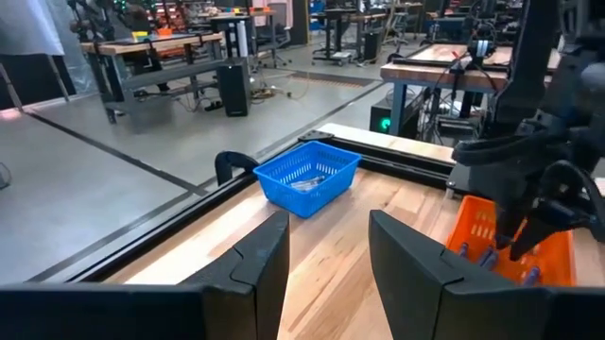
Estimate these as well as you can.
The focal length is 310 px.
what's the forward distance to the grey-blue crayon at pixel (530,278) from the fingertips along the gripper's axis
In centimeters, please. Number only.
19.0
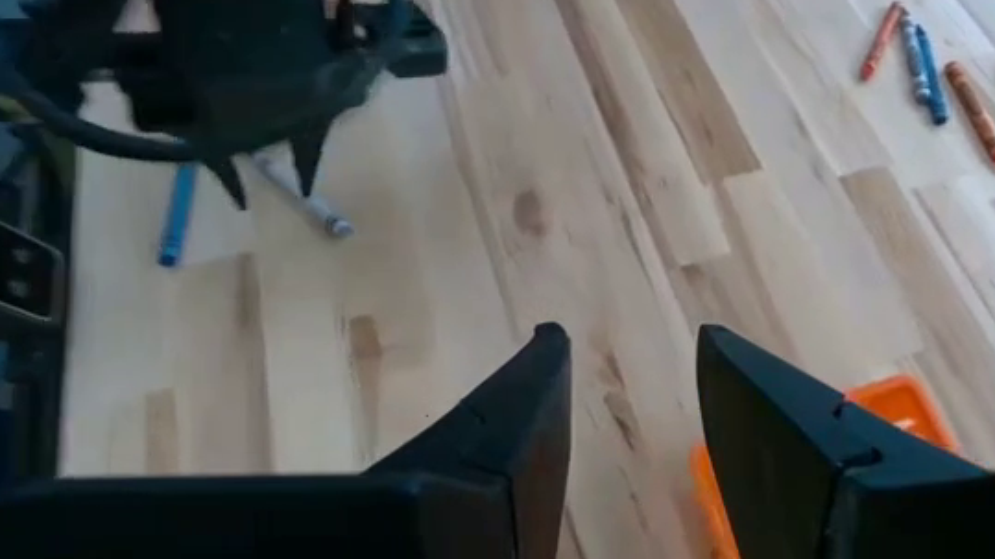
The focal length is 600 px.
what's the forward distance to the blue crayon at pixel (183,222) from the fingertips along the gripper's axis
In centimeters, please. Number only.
22.6
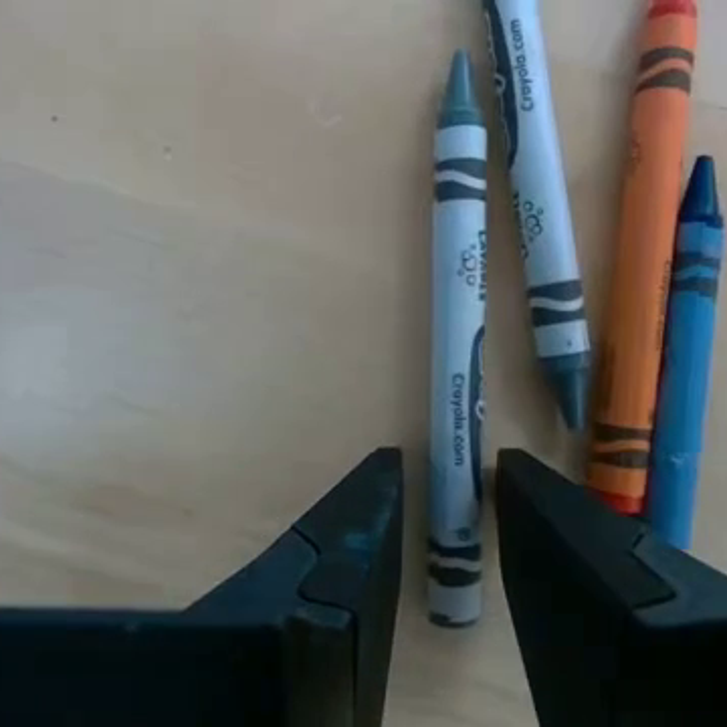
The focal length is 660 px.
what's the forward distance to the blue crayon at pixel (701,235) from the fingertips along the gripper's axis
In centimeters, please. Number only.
0.6
